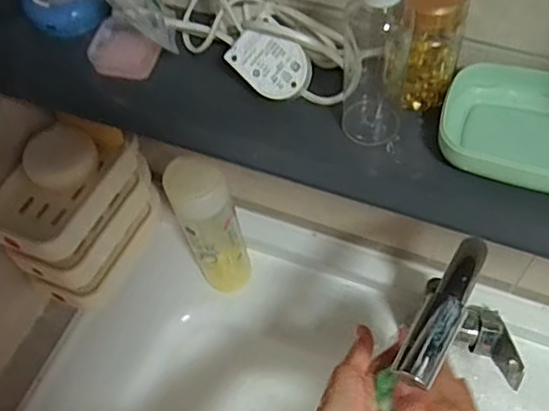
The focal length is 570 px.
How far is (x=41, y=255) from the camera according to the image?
493mm

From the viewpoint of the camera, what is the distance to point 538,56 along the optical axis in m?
0.37

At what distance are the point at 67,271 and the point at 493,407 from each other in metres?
0.47

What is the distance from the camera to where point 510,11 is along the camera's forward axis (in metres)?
0.36

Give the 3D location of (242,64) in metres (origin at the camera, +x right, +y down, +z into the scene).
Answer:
(-0.021, -0.096, 0.397)

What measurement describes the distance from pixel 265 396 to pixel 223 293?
16.0 centimetres

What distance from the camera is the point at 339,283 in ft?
2.20

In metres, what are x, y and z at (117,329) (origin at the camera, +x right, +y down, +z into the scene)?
(-0.188, 0.151, 0.684)

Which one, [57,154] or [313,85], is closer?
[313,85]

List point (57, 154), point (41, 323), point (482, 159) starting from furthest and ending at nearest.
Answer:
point (41, 323), point (57, 154), point (482, 159)

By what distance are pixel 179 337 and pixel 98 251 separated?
0.560ft

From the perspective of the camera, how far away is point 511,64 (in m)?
0.38

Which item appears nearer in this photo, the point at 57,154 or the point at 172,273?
the point at 57,154

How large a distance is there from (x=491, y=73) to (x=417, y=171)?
0.08 m

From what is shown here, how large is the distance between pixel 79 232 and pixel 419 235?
34.0 cm

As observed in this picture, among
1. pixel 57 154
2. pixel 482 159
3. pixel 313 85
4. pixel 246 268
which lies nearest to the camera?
pixel 482 159

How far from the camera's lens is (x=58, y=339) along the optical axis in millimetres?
668

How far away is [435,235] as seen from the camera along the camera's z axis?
593 millimetres

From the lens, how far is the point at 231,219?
600 mm

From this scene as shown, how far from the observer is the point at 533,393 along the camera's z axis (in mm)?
598

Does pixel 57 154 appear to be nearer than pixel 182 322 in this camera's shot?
Yes

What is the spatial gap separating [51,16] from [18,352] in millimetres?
350

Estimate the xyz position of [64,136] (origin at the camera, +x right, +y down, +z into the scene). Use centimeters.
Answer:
(-19.4, -6.3, 54.3)
